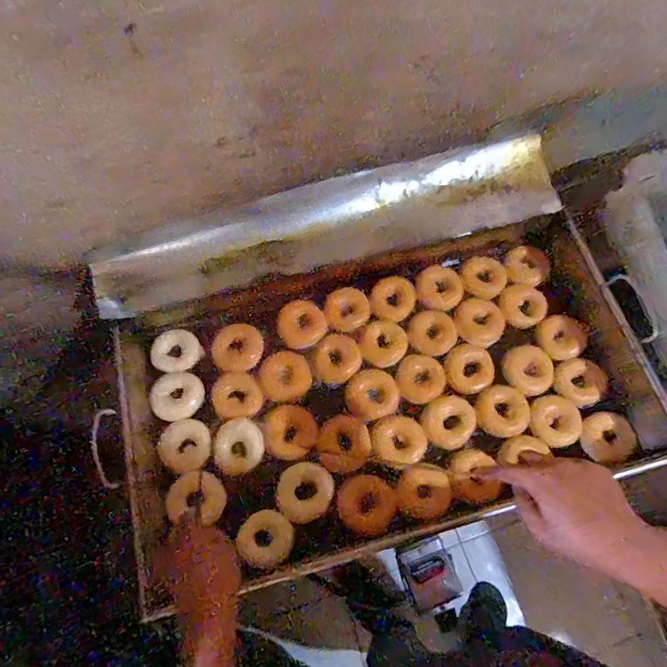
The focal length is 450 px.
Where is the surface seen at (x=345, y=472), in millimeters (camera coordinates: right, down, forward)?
(21, 245, 783)

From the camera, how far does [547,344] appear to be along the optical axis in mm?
846

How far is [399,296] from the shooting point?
87.8cm

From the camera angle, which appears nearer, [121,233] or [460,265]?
[121,233]

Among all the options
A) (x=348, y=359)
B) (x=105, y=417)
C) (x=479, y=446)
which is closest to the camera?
(x=105, y=417)

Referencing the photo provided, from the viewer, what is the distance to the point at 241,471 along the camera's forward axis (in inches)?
30.18

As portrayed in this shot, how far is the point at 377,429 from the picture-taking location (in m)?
0.801

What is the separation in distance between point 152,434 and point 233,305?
0.271 meters

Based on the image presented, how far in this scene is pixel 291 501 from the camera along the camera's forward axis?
757 millimetres

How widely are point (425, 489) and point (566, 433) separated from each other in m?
0.262

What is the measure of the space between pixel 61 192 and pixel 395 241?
1.828ft

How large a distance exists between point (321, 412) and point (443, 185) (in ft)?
1.554

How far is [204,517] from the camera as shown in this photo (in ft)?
2.331

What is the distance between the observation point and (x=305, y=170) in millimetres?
797

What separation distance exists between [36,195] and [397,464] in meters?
0.709

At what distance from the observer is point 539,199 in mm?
854

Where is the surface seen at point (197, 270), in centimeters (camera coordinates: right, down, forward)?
(-24.9, -11.4, 83.5)

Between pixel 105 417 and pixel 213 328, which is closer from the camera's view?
pixel 105 417

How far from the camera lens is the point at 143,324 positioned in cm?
81.6

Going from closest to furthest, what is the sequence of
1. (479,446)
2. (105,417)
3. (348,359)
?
(105,417), (479,446), (348,359)

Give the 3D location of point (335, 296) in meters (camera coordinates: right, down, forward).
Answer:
(0.003, -0.071, 0.877)

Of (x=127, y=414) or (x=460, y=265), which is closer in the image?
(x=127, y=414)

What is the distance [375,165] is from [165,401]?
562 mm
